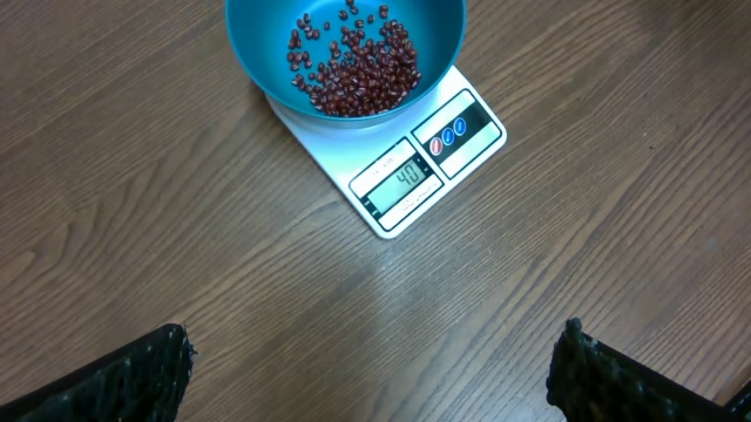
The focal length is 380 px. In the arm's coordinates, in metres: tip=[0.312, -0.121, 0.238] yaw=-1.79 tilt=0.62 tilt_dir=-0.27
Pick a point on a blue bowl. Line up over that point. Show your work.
Blue bowl: at (262, 19)
Where the gripper would land: (365, 294)
Error right in the image ≈ -0.085 m
Error up in the image ≈ 0.214 m
Image right, in the arm's axes = (cos(yaw), sin(yaw)) = (cos(-1.79), sin(-1.79)) = (-0.217, -0.976)
Image up, in the arm's axes = (-sin(yaw), cos(yaw)) = (0.976, -0.217)
Move = error right * image right + error up * image up = -0.085 * (-0.217, -0.976) + 0.214 * (0.976, -0.217) = (0.227, 0.037) m
New position = tip + move = (0.312, -0.121) + (0.227, 0.037) = (0.539, -0.084) m
Distance to move = sqrt(0.227^2 + 0.037^2) = 0.230 m
Lined up to begin with (within 0.02 m)? 0.230 >= 0.02, so no
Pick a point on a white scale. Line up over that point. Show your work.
White scale: at (394, 160)
Where the gripper would land: (365, 294)
Error right in the image ≈ 0.024 m
Error up in the image ≈ 0.117 m
Image right, in the arm's axes = (cos(yaw), sin(yaw)) = (cos(-1.79), sin(-1.79)) = (-0.217, -0.976)
Image up, in the arm's axes = (-sin(yaw), cos(yaw)) = (0.976, -0.217)
Move = error right * image right + error up * image up = 0.024 * (-0.217, -0.976) + 0.117 * (0.976, -0.217) = (0.109, -0.049) m
New position = tip + move = (0.312, -0.121) + (0.109, -0.049) = (0.421, -0.170) m
Distance to move = sqrt(0.109^2 + (-0.049)^2) = 0.120 m
Lined up to begin with (within 0.02 m)? 0.120 >= 0.02, so no
